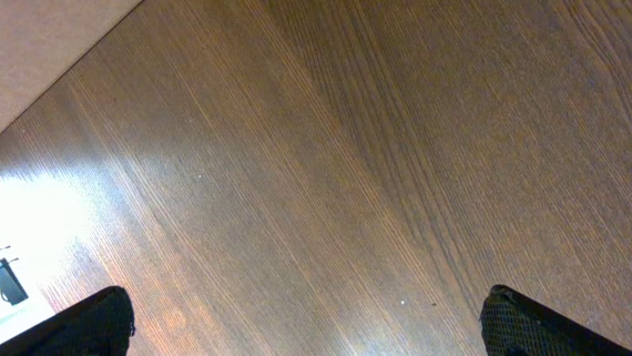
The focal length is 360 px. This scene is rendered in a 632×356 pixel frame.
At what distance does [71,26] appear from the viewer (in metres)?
0.28

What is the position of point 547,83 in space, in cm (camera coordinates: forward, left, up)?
(25.7, -16.6, 6.8)

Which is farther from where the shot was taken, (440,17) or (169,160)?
(169,160)

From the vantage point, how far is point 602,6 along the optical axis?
243 millimetres

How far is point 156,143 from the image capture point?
330 millimetres

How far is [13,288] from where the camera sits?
398 millimetres

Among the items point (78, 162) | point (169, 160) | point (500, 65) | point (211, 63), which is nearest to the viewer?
point (500, 65)

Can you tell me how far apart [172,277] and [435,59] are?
308mm

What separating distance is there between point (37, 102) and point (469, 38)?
0.40 m

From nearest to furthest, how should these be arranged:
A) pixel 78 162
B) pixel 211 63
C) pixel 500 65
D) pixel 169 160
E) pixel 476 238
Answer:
1. pixel 500 65
2. pixel 476 238
3. pixel 211 63
4. pixel 169 160
5. pixel 78 162

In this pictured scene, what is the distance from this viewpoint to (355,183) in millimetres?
298

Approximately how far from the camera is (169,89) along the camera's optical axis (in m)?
0.32

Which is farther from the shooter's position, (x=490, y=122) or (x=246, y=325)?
(x=246, y=325)

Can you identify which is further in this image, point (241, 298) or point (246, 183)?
point (241, 298)

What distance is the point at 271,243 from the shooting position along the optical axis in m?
0.32

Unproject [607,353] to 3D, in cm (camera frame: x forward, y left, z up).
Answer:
(6.1, -4.9, -3.0)

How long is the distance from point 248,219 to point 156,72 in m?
0.15

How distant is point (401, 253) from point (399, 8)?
19.3 cm

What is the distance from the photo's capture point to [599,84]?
25.1cm

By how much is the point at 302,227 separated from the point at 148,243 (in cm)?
15.8

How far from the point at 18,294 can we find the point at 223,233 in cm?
27.2

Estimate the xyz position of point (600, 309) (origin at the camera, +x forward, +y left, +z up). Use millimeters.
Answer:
(276, -218, -101)

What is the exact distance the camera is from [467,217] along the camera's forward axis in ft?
0.93
